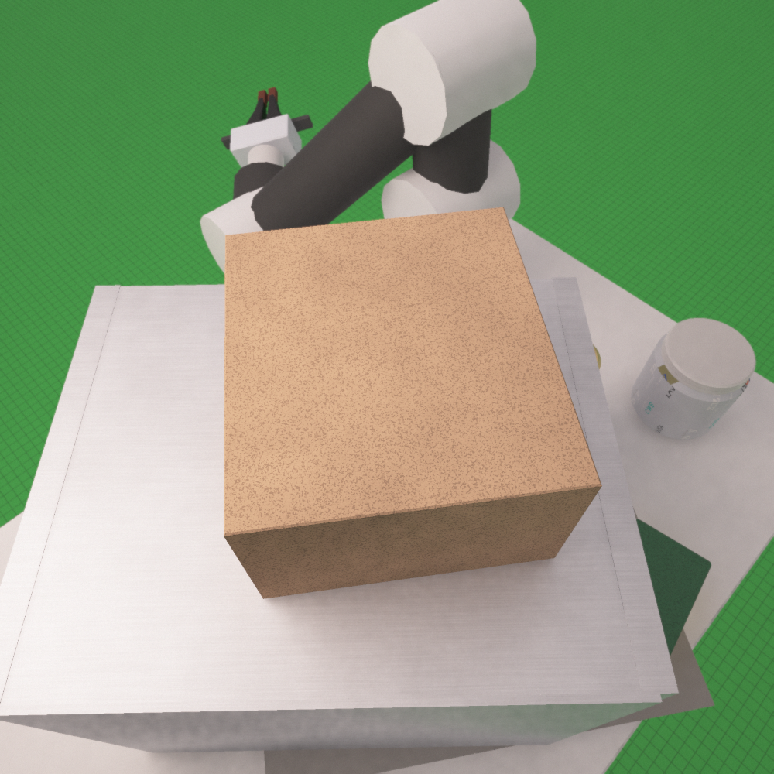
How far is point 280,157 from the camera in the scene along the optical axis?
0.718 metres

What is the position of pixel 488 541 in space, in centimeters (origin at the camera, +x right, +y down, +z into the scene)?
(4.6, 7.0, 28.6)

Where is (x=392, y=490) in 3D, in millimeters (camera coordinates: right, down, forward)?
(2, 40, 248)

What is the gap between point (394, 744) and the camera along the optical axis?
0.469 metres

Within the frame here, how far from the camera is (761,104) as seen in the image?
2.378m

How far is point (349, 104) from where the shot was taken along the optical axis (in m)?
0.548

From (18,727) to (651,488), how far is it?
589 mm

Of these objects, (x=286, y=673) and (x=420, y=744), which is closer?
(x=286, y=673)

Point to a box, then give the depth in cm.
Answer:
(392, 405), 26.9 cm

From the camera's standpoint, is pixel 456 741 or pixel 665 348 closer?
pixel 456 741

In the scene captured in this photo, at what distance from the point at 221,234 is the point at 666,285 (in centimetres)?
160.8

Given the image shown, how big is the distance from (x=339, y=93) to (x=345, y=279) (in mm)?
2395

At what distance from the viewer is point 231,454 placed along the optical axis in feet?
0.842

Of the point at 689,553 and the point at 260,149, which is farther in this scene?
the point at 260,149

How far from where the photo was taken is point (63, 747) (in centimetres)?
49.8

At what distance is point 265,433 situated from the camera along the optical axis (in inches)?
10.32

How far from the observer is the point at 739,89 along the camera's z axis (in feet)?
7.988

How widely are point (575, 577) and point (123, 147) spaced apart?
2.405 metres
